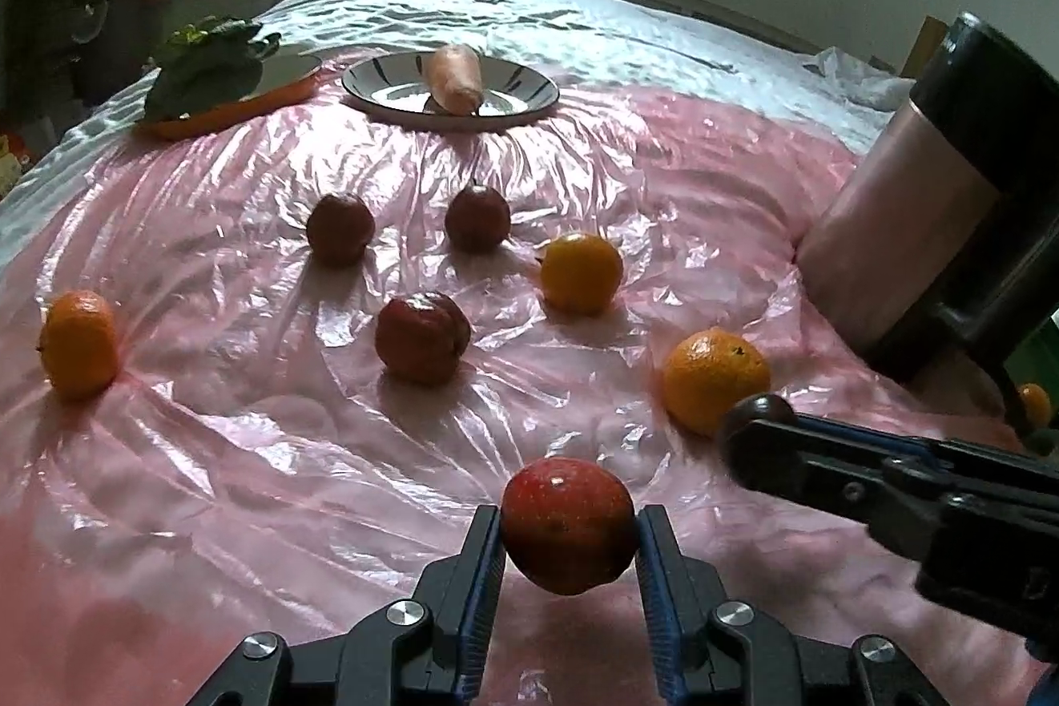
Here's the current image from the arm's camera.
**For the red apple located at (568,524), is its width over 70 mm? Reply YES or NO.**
NO

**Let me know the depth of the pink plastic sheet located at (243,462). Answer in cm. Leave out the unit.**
13.6

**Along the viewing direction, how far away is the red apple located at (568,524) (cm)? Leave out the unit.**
10.2

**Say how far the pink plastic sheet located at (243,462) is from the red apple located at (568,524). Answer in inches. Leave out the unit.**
4.4

